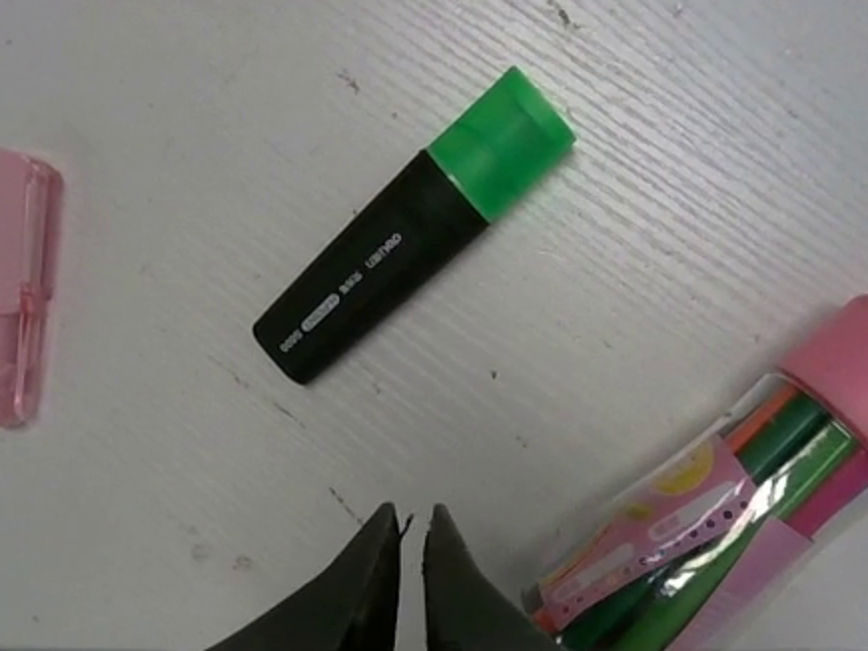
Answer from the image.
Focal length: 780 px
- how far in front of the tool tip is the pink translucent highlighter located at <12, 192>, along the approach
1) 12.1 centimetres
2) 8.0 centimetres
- 1)
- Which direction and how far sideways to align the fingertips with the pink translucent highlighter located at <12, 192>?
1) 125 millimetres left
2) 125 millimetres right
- 1)
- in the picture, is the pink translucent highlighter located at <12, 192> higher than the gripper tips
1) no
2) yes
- 2)
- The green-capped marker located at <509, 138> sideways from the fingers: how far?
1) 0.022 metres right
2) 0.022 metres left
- 1)
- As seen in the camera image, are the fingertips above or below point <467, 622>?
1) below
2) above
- 2)
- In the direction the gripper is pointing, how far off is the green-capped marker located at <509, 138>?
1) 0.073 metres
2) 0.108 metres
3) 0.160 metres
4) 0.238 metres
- 2)
